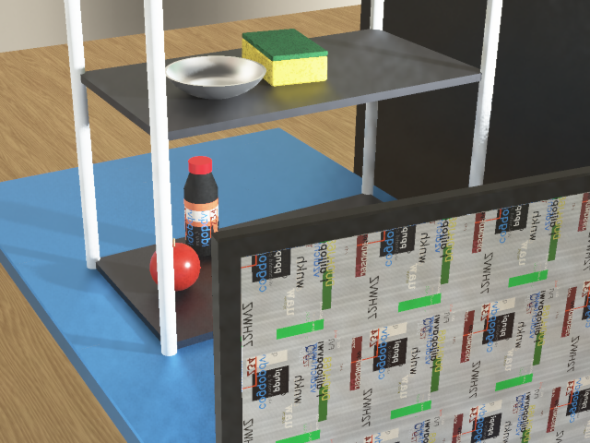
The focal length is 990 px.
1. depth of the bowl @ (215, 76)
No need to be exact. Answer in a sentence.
The photo places the bowl @ (215, 76) at a depth of 1.15 m.
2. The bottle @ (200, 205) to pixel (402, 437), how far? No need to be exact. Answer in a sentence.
The vector from the bottle @ (200, 205) to pixel (402, 437) has a length of 0.83 m.
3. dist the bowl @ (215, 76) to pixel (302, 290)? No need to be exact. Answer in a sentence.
The straight-line distance between the bowl @ (215, 76) and pixel (302, 290) is 0.78 m.
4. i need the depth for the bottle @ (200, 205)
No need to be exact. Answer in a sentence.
The bottle @ (200, 205) appears at a camera distance of 1.26 m.
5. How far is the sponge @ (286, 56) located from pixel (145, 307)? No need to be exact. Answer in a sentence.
distance from the sponge @ (286, 56) to pixel (145, 307) is roughly 0.34 m
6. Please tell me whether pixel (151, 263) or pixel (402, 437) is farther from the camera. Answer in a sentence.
Between pixel (151, 263) and pixel (402, 437), the greater distance from the camera belongs to pixel (151, 263).
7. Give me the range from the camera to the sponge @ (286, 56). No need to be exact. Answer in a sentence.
Relative to the camera, the sponge @ (286, 56) sits at a depth of 1.13 m.
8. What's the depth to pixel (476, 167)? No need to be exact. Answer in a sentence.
Pixel (476, 167) appears at a camera distance of 1.25 m.
